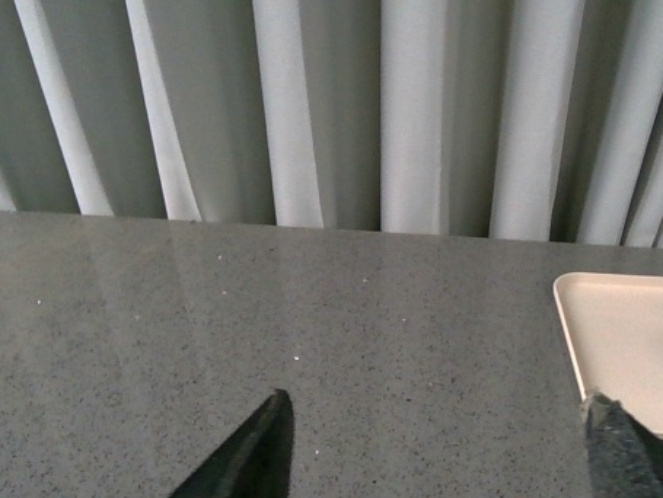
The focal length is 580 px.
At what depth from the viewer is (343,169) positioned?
27.43 inches

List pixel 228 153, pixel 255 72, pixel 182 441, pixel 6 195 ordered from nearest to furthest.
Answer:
pixel 182 441, pixel 255 72, pixel 228 153, pixel 6 195

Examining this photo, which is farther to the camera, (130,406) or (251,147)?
(251,147)

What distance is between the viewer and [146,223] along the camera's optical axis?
75.1 centimetres

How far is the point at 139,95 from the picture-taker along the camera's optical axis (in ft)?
2.287

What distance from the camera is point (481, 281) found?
596 mm

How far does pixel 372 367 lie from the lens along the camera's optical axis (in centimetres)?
47.8

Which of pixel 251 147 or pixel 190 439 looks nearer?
pixel 190 439

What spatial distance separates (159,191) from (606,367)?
0.569 m

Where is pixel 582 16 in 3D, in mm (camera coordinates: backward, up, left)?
(-544, 220, -238)

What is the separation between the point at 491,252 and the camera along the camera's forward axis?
2.151 feet

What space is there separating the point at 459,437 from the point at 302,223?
385 mm

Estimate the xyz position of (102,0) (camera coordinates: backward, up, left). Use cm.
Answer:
(-64.4, 25.8, 23.7)

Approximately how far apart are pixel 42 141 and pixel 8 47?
0.114 metres

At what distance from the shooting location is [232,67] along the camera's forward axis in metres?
0.667

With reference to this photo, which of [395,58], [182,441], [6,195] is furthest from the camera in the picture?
[6,195]

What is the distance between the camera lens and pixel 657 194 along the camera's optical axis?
61.7 cm

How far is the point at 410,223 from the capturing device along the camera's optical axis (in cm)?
69.9

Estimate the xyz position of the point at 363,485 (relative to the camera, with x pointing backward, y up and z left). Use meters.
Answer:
(-0.372, -0.156, -0.021)

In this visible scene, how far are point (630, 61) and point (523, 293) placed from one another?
0.826ft

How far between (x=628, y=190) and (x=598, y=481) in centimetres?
62.5

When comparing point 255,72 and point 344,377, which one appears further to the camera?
point 255,72

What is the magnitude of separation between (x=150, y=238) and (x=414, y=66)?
0.364 meters
